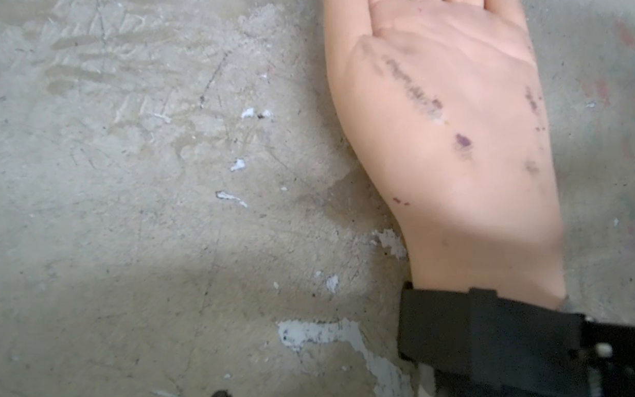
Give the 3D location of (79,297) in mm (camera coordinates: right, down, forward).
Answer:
(-74, 29, 110)

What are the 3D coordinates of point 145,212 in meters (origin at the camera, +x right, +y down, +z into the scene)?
(-0.058, 0.005, 0.121)

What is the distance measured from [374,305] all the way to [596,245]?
0.402 ft

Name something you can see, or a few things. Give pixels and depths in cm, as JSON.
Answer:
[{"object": "watch", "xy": [487, 333], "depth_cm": 8.9}]

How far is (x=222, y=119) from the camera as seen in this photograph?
13.4 cm

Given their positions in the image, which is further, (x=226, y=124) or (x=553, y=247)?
(x=226, y=124)

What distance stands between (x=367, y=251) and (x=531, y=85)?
3.24 inches

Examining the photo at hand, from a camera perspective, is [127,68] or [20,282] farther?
[127,68]

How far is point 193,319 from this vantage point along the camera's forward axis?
116mm

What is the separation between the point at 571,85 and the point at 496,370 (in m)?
0.167

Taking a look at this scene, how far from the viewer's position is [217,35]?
0.142 meters

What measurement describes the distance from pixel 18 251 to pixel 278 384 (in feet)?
0.294

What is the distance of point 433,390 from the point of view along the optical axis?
102 mm

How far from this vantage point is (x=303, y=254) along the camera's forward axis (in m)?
0.129

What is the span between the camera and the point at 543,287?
0.100 m

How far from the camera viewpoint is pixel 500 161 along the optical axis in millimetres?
105

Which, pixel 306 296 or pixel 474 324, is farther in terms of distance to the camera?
pixel 306 296

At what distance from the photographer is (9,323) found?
0.105 m
